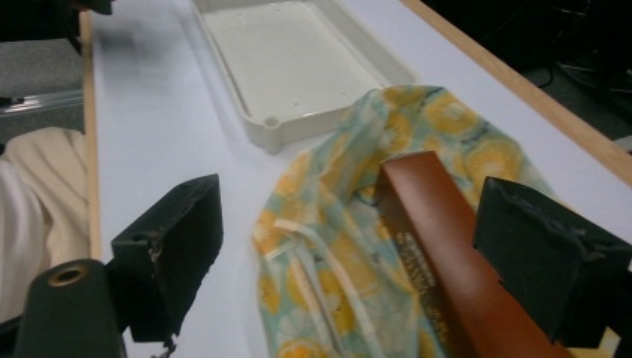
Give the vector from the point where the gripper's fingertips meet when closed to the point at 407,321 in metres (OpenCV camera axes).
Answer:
(0.043, 0.074, 0.070)

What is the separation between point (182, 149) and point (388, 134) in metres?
0.206

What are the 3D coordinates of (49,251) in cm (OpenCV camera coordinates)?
(-24.0, 6.6, 29.0)

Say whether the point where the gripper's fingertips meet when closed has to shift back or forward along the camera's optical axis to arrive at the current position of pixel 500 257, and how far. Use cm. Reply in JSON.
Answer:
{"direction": "back", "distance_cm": 2.8}

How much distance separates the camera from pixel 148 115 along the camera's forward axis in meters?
0.353

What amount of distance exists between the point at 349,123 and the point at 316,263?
0.110m

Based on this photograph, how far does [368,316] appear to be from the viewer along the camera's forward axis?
213 mm

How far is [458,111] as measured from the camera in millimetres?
283

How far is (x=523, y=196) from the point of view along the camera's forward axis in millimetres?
80

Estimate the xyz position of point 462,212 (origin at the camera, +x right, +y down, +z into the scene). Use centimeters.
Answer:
(10.6, 2.5, 23.3)

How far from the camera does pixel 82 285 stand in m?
0.057

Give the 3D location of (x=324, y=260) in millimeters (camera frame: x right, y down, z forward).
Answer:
(6, 60, 237)

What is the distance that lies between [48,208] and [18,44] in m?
1.516

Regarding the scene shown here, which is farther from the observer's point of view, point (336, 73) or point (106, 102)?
point (336, 73)

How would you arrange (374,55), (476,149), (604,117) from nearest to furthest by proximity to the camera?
(476,149) → (374,55) → (604,117)

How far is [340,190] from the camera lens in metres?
0.248

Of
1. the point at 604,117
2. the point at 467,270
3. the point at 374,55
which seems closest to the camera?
the point at 467,270

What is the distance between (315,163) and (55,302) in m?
0.237

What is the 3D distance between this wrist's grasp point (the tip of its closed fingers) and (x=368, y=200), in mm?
193

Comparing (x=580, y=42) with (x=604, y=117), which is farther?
(x=580, y=42)

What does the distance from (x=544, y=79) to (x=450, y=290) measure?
1791mm

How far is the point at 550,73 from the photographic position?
159.9 cm

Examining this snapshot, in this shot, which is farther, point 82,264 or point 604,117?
point 604,117

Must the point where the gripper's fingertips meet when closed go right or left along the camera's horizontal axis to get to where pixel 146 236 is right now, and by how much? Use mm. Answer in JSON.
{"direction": "left", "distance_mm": 42}

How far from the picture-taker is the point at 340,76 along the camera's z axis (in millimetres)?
418

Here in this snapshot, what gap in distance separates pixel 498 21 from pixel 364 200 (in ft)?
4.906

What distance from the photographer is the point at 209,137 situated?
0.339 m
